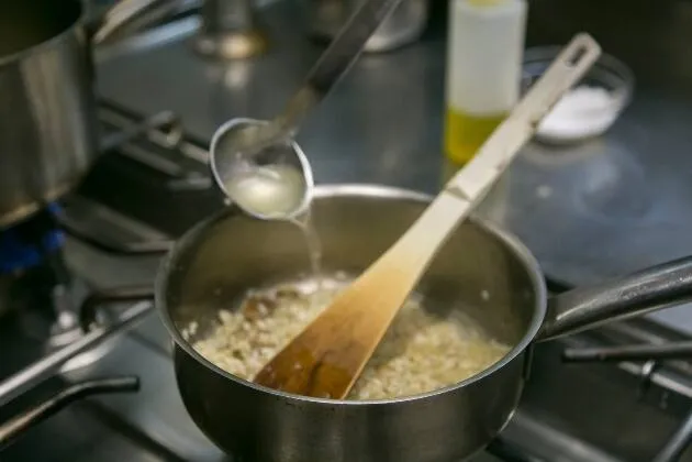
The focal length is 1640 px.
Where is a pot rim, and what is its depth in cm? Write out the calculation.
Pixel: (379, 194)
Opposite edges: (155, 293), (544, 296)
Span in the image = sqrt((544 - 155)^2 + (296 - 293)^2) = 389 px
True span ≈ 20.6 cm
Distance = focal length * true span / span in the image = 1640 * 20.6 / 389 = 86.8 cm
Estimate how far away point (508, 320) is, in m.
0.931
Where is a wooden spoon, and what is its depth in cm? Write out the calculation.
Pixel: (413, 252)
Opposite edges: (291, 391), (594, 41)
Span in the image = sqrt((594 - 291)^2 + (391 - 41)^2) = 463 px
True span ≈ 24.4 cm
Distance = focal length * true span / span in the image = 1640 * 24.4 / 463 = 86.4 cm
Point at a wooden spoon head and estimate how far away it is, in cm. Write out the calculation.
Pixel: (338, 340)
Opposite edges: (282, 391), (409, 274)
Span in the image = sqrt((409 - 282)^2 + (391 - 274)^2) = 173 px
True span ≈ 8.9 cm
Distance = focal length * true span / span in the image = 1640 * 8.9 / 173 = 84.4 cm
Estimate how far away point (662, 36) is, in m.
1.223
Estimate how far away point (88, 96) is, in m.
0.971
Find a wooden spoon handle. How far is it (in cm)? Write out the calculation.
Pixel: (493, 154)
Opposite edges: (410, 275), (592, 40)
Span in the image = sqrt((592 - 410)^2 + (275 - 40)^2) = 297 px
True span ≈ 16.1 cm
Distance = focal length * true span / span in the image = 1640 * 16.1 / 297 = 88.9 cm
